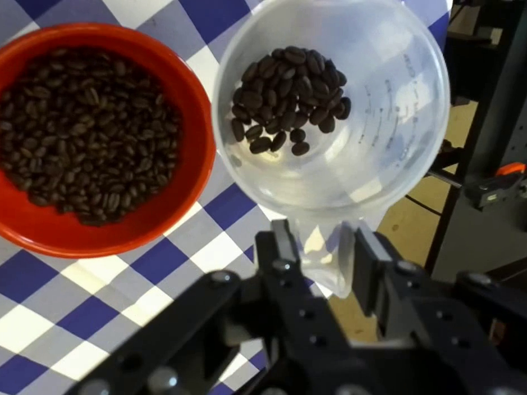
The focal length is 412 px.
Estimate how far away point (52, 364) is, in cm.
38.5
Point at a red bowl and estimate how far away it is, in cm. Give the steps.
Location: (16, 210)
Opposite edges: (65, 24), (95, 257)
Span in pixels = sqrt((95 - 65)^2 + (257 - 24)^2) = 235 px
Actual span ≈ 15.2 cm
Distance = focal length * actual span / span in pixels = 412 * 15.2 / 235 = 26.6 cm
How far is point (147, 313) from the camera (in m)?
0.404
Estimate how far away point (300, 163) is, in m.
0.226
